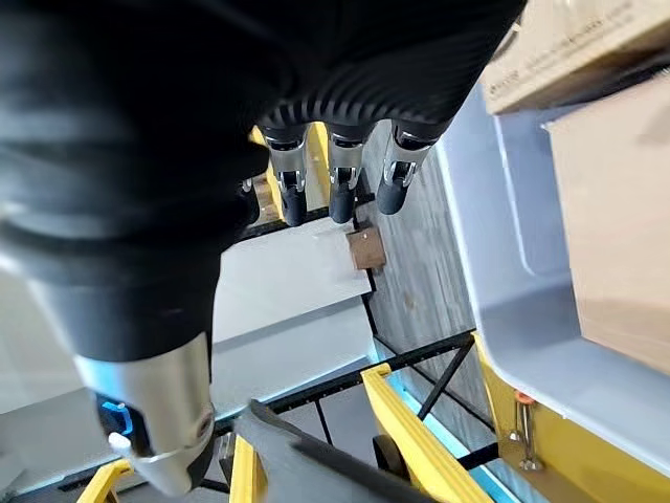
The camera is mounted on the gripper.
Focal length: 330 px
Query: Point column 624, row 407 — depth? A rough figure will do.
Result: I'd say 10 in.
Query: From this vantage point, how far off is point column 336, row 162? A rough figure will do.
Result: It's about 6 in away.
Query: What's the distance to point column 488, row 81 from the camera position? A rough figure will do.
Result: Close to 11 in.
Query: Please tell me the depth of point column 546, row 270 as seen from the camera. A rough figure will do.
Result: That's 13 in.
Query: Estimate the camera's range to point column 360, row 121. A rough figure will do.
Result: Maybe 3 in.
